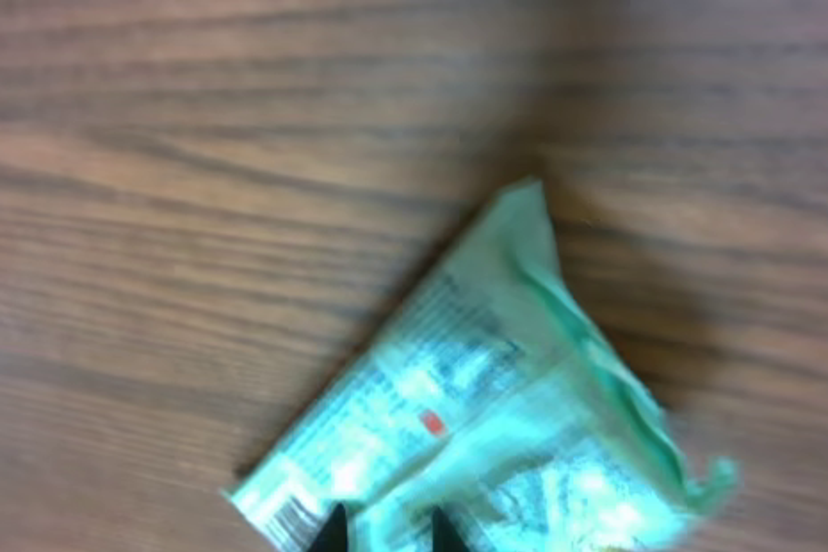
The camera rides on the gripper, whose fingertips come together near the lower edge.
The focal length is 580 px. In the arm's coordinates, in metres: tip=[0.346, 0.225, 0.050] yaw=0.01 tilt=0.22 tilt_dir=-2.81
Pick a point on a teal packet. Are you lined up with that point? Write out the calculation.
Teal packet: pixel (492, 417)
Spot straight below the gripper: (430, 405)
Error right in the picture ≈ 0.013 m
Error up in the picture ≈ 0.001 m
Picture right, in the arm's axes = (cos(yaw), sin(yaw)) = (cos(0.01), sin(0.01)) = (1.000, 0.010)
Picture up, in the arm's axes = (-sin(yaw), cos(yaw)) = (-0.010, 1.000)
Move = error right × picture right + error up × picture up = 0.013 × (1.000, 0.010) + 0.001 × (-0.010, 1.000) = (0.013, 0.001) m
New position = tip + move = (0.346, 0.225) + (0.013, 0.001) = (0.359, 0.226) m
Distance to move = √(0.013² + 0.001²) = 0.013 m
Lined up (within 0.02 m)? 0.013 < 0.02, so yes
